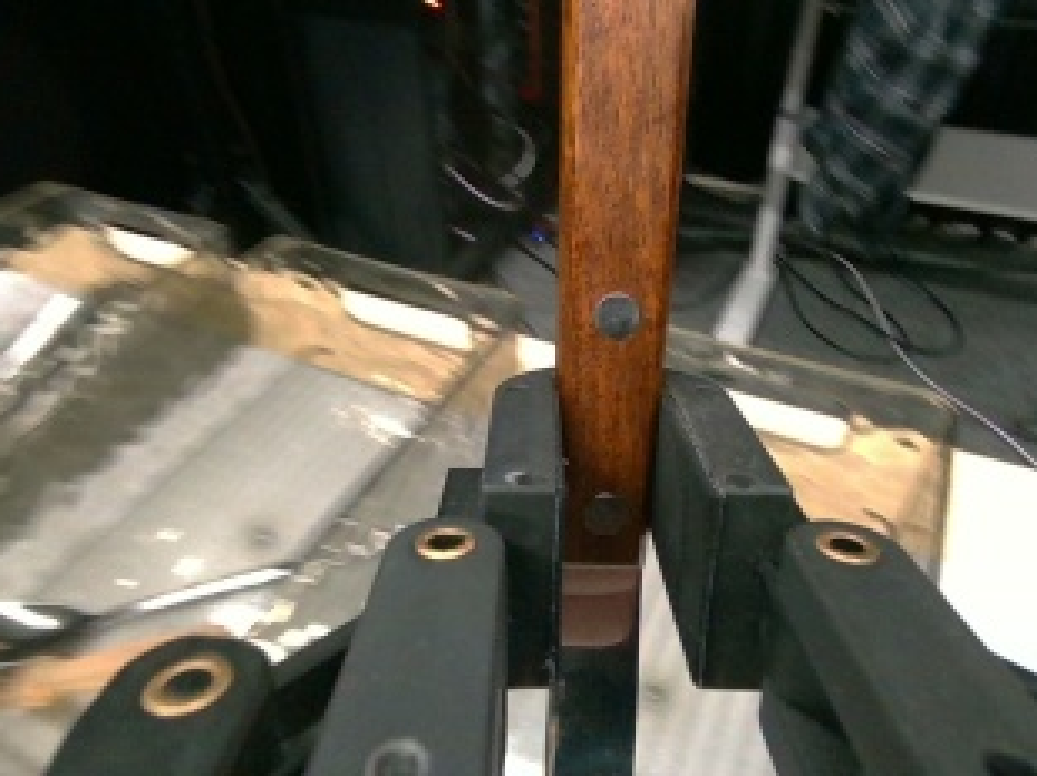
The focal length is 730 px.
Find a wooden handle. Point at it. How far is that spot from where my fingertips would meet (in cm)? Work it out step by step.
Where the fingertips would meet: pixel (588, 417), depth ~ 11.2 cm
Wooden handle: pixel (627, 15), depth ~ 7.4 cm
Ahead = object depth - fingertip depth = 7.4 - 11.2 = -3.8 cm
Right of the fingertips ~ 0.1 cm
Down from the fingertips ~ -4.3 cm
Distance = sqrt(ahead**2 + right**2 + down**2) = sqrt((-3.8)**2 + 0.1**2 + (-4.3)**2) = 5.7 cm
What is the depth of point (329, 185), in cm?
149.9
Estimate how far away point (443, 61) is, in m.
1.358
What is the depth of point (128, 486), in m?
0.365
